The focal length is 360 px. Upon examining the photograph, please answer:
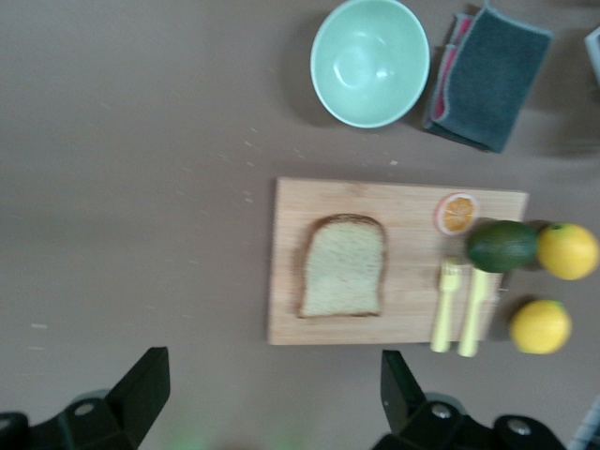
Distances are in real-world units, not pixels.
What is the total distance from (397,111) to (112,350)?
47.7 cm

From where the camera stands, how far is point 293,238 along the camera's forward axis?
1.492 ft

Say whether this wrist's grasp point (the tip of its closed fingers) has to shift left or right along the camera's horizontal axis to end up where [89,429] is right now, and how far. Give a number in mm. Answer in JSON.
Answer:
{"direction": "left", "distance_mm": 46}

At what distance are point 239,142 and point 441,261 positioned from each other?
307 millimetres

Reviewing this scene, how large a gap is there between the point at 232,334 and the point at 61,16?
415 mm

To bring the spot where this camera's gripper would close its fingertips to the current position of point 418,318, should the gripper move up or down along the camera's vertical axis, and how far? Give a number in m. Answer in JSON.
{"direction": "down", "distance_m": 0.073}

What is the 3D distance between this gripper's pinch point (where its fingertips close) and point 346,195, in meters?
0.304

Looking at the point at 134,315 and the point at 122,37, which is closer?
the point at 122,37

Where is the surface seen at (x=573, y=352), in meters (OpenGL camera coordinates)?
(0.458, -0.212, -0.608)

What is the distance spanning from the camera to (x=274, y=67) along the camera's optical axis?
1.297ft

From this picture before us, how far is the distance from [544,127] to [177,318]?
54.1 cm

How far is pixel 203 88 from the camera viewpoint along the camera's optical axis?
394 mm

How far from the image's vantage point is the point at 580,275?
1.595 feet

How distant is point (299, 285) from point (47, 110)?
34.9cm

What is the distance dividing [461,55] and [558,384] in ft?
1.934

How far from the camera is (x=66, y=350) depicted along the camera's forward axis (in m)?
0.486

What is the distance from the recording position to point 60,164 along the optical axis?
40.3 cm

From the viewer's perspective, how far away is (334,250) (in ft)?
1.533

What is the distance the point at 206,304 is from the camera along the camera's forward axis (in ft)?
1.603

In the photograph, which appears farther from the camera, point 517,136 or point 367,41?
point 517,136

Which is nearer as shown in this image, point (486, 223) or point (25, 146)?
point (25, 146)

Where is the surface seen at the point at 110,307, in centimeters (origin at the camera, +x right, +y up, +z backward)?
(-25.2, -10.7, -47.3)

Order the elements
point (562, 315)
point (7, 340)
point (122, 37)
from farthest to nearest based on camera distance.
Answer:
point (562, 315)
point (7, 340)
point (122, 37)

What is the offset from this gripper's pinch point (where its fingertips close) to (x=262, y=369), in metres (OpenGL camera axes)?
(-0.048, -0.154, -0.376)

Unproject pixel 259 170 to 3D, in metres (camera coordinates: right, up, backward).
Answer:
(-0.051, 0.067, -0.433)

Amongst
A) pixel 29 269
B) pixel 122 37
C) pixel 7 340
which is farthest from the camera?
pixel 7 340

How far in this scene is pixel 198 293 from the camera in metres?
0.481
